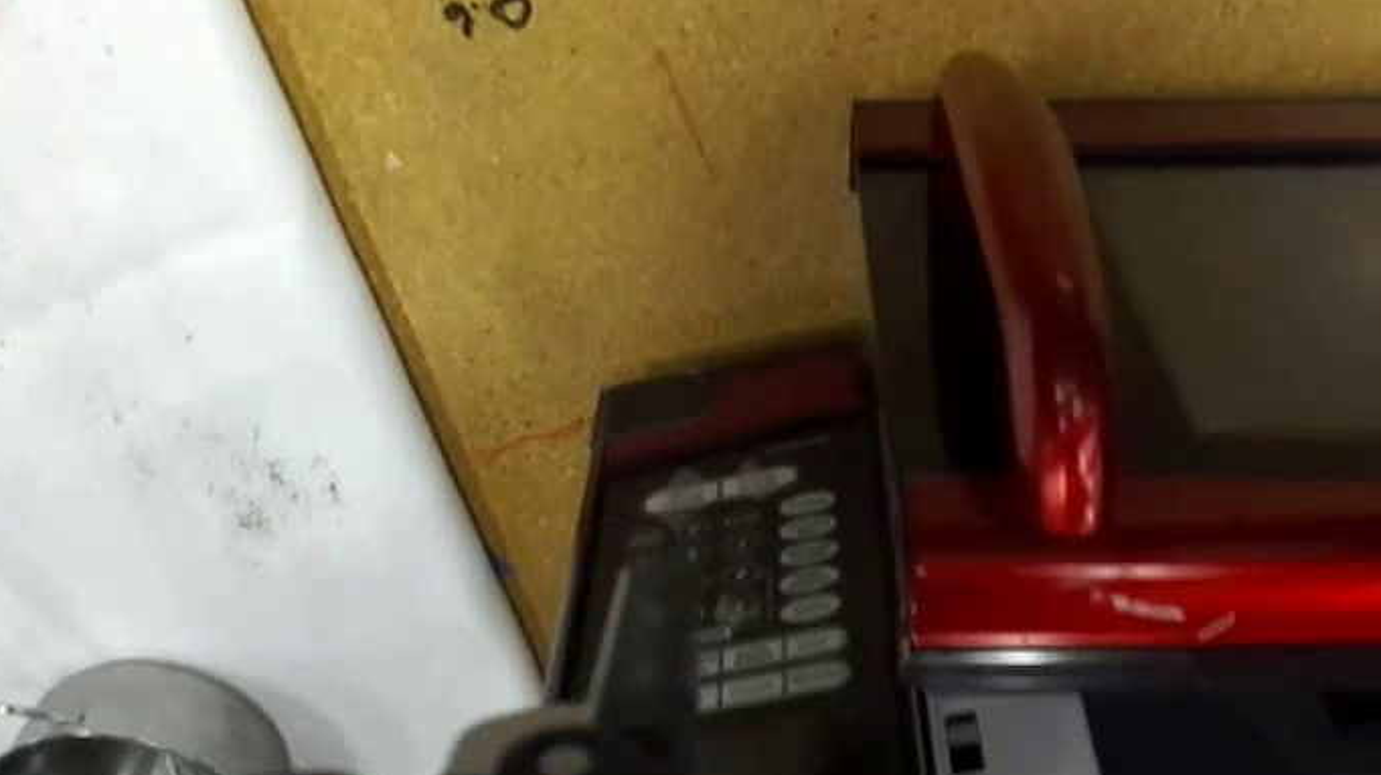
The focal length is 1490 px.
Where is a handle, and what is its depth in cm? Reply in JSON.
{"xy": [1015, 156], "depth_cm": 33.4}
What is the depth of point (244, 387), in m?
0.577
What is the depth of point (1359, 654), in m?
0.283
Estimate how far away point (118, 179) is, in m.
0.529
